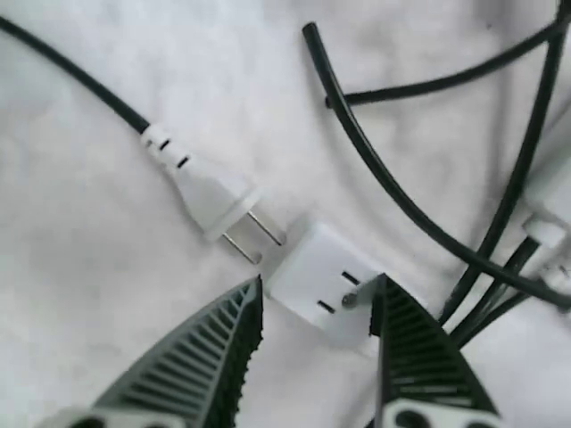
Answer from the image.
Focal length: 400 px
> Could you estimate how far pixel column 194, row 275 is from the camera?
14.3 cm
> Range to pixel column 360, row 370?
15.6 cm
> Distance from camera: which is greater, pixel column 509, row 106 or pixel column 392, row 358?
pixel column 509, row 106
